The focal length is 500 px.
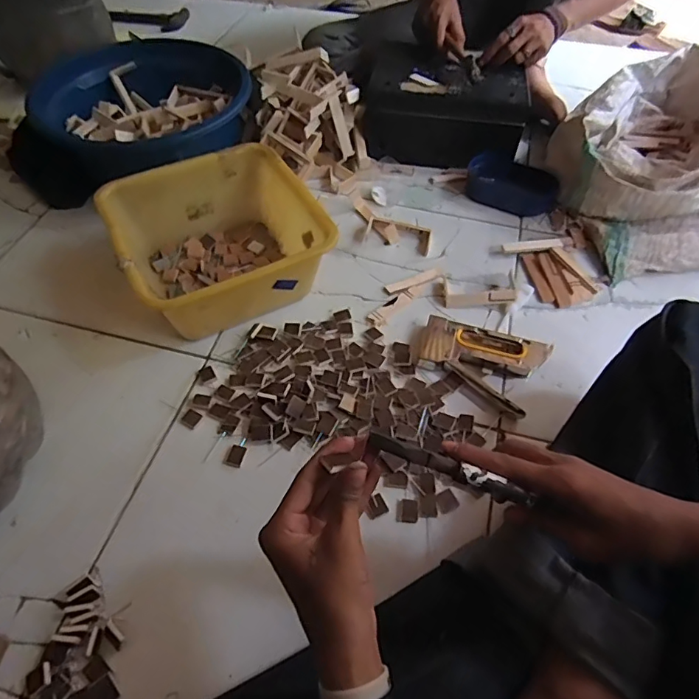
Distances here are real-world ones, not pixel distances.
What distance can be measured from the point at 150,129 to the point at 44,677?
806mm

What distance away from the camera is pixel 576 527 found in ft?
1.21

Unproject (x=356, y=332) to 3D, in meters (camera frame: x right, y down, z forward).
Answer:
(0.010, -0.025, 0.715)

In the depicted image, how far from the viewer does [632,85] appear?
0.94 metres

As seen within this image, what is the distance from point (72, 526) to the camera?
21.47 inches

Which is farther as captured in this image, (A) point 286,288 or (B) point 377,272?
(B) point 377,272

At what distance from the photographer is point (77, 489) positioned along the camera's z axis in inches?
22.48

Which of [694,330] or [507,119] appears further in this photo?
[507,119]

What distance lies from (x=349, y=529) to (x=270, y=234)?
0.58m

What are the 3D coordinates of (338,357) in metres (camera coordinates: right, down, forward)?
(-0.014, 0.011, 0.682)

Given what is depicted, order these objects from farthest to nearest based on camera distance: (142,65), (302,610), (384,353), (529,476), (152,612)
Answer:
(142,65), (384,353), (152,612), (529,476), (302,610)

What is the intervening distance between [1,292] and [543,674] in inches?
32.56

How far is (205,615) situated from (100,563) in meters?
0.12

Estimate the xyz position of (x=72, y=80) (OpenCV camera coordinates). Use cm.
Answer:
(-48.4, -47.0, 88.2)

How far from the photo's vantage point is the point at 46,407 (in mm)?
630

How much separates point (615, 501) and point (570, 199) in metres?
0.63

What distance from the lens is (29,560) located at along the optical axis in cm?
52.4

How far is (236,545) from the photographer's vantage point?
1.802ft

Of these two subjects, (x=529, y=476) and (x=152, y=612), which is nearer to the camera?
(x=529, y=476)

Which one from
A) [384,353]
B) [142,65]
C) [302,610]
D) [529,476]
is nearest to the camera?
[302,610]

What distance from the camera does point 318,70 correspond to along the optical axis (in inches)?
35.67

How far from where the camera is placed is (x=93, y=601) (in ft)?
1.62

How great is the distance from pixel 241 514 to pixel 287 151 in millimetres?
616
